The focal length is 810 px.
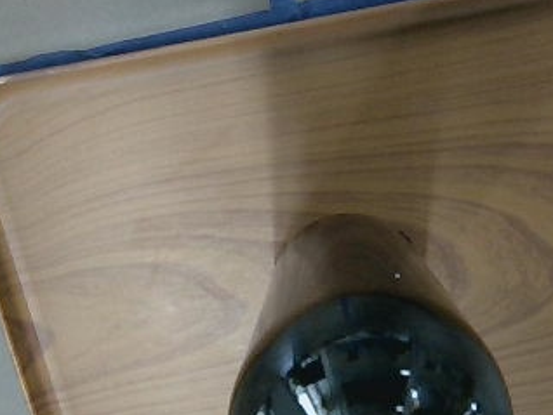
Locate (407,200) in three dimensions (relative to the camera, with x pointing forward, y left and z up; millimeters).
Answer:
(352, -58, 3)

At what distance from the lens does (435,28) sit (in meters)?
0.33

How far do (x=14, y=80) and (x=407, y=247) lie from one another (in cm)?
17.4

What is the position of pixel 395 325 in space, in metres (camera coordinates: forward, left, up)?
(0.197, -0.029, -0.029)

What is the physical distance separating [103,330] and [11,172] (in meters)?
0.08

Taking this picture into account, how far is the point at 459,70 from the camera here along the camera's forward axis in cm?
33.7

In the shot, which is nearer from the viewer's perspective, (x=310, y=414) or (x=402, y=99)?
(x=310, y=414)

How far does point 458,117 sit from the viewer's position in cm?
34.2

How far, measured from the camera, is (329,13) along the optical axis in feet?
1.09

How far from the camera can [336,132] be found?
1.131 ft

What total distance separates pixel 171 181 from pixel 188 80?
0.04 meters

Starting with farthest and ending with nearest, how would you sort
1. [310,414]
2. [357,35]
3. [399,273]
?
[357,35]
[399,273]
[310,414]

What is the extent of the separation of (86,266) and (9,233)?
1.38 inches

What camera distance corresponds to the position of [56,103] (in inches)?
13.50

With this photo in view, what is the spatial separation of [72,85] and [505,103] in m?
0.18

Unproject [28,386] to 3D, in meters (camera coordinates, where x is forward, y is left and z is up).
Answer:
(0.373, 0.113, -0.082)

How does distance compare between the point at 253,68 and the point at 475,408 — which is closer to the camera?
the point at 475,408

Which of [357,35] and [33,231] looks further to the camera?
[33,231]

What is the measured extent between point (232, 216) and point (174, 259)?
32mm

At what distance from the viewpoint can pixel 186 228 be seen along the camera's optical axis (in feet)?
1.17

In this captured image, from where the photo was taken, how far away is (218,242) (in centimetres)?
35.8

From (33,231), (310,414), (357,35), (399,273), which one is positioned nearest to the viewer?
(310,414)

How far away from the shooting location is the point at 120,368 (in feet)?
1.22
